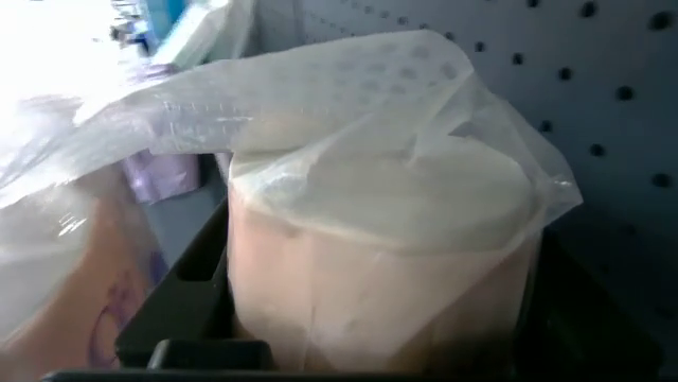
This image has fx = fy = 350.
How far away does the surface at (90, 307) sit from the point where this was shot?
Answer: Depth: 111 mm.
Find the depth of the surface at (655, 77).
Answer: It's about 129 mm away.
From the camera's point of view, is the surface at (181, 57) more than 1200 mm away?
Answer: no
How far away does the surface at (624, 260) sit from the point where this was shot?
Answer: Approximately 155 mm.
depth of the surface at (479, 56)
Answer: Roughly 194 mm from the viewpoint.
Need depth of the surface at (656, 218) from the camera.
Answer: 140 mm.
depth of the surface at (578, 153)
Answer: About 160 mm.
